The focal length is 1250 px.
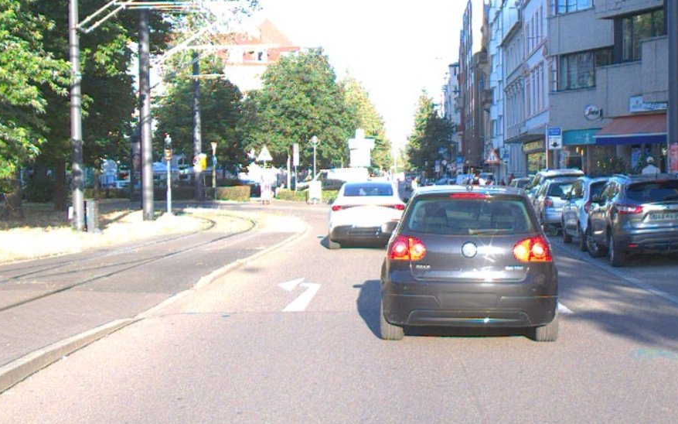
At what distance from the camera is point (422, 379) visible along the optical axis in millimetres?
9981

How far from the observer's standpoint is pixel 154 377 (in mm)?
10112

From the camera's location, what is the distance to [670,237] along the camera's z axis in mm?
21776

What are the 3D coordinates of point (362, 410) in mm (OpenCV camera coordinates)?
(169, 1302, 8642)

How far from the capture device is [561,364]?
35.4 feet

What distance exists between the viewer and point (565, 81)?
67.7 meters

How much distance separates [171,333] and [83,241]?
16674 mm

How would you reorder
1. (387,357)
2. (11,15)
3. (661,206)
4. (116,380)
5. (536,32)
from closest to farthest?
1. (116,380)
2. (387,357)
3. (661,206)
4. (11,15)
5. (536,32)

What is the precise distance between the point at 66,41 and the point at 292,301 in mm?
21280

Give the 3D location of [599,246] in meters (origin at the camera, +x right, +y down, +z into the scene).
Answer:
(5.26, 0.66, 25.09)

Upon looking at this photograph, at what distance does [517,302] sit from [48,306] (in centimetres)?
674

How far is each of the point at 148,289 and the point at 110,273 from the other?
126 inches

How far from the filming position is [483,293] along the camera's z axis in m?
11.2

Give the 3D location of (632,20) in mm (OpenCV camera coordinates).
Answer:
(11877, -7376, 50029)

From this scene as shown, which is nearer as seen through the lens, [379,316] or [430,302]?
[430,302]

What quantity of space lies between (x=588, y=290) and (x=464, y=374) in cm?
798

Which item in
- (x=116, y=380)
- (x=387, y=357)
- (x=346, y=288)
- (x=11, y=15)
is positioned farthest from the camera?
(x=11, y=15)

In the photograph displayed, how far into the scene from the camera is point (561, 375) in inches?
398

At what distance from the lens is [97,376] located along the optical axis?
10.1 meters

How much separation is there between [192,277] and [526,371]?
1025 centimetres

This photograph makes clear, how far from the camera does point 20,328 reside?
13.0 m

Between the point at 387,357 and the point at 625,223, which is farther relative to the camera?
the point at 625,223

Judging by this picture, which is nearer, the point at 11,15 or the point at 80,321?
the point at 80,321
